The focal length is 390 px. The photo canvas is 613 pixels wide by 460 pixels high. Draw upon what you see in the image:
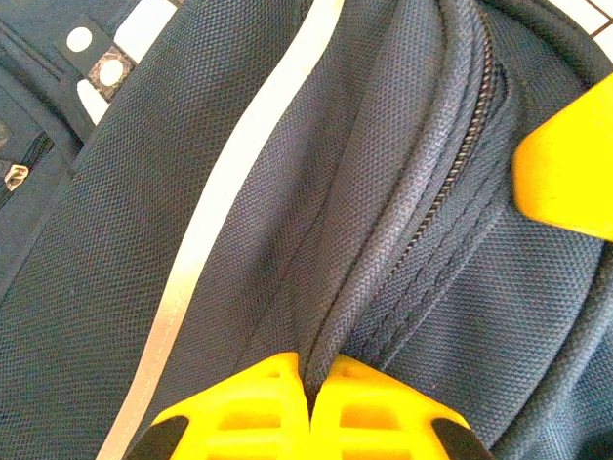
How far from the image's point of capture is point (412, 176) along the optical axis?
0.077 meters

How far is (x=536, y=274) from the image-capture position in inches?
3.37

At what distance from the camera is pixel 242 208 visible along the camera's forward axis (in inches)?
4.66

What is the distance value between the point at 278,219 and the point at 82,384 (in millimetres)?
95

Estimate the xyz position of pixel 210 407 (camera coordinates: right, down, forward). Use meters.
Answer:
(-0.017, 0.031, 0.066)

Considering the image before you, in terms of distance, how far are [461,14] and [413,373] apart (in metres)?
0.082

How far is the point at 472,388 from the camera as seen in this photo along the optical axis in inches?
3.44

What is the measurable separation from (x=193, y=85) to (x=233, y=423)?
0.344 feet

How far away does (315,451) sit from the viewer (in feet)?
0.180

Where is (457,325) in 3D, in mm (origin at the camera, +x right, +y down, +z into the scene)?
(36, 23, 91)

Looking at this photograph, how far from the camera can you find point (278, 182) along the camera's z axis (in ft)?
0.382

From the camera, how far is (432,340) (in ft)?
0.307

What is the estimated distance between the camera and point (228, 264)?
0.120m

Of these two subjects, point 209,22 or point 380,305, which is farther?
point 209,22

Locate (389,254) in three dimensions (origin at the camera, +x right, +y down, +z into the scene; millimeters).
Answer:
(17, 5, 77)

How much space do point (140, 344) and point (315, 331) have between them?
0.079m

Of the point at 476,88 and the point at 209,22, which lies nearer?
the point at 476,88

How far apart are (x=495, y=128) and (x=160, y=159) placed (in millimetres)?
105

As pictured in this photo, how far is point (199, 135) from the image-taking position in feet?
0.419

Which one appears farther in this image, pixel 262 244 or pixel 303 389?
pixel 262 244

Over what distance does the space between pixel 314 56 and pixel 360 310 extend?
0.257 feet
